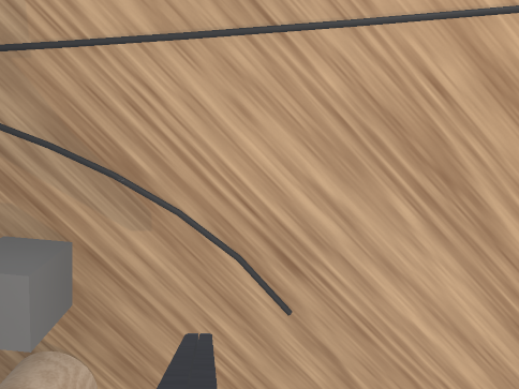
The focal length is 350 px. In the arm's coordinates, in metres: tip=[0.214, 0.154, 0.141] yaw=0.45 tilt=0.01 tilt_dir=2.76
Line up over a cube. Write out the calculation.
Cube: at (9, 293)
Spot straight below the gripper: (214, 275)
Error right in the image ≈ -0.080 m
Error up in the image ≈ 0.009 m (measured parallel to the ground, though from here the point appears below the landing spot)
Image right, in the arm's axes = (cos(yaw), sin(yaw)) = (cos(0.45), sin(0.45)) = (0.900, 0.435)
Image up, in the arm's axes = (-sin(yaw), cos(yaw)) = (-0.435, 0.900)
Move = error right × image right + error up × image up = -0.080 × (0.900, 0.435) + 0.009 × (-0.435, 0.900) = (-0.076, -0.027) m
New position = tip + move = (0.214, 0.154) + (-0.076, -0.027) = (0.138, 0.127) m
Length of the move = √((-0.076)² + (-0.027)²) = 0.081 m
Lined up to begin with (within 0.02 m)? 0.081 ≥ 0.02, so no
